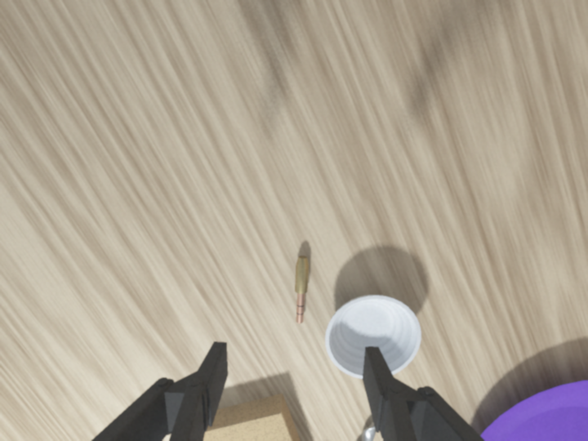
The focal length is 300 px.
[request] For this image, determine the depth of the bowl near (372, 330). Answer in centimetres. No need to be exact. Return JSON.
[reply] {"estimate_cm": 27}
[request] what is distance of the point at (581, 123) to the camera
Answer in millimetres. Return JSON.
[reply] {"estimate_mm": 228}
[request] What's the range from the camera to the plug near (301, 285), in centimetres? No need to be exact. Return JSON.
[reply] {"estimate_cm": 25}
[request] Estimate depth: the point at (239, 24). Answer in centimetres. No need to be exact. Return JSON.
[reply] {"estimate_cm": 21}
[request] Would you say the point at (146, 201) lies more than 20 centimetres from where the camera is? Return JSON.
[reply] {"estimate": true}
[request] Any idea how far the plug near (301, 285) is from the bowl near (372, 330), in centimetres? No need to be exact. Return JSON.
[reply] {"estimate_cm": 8}
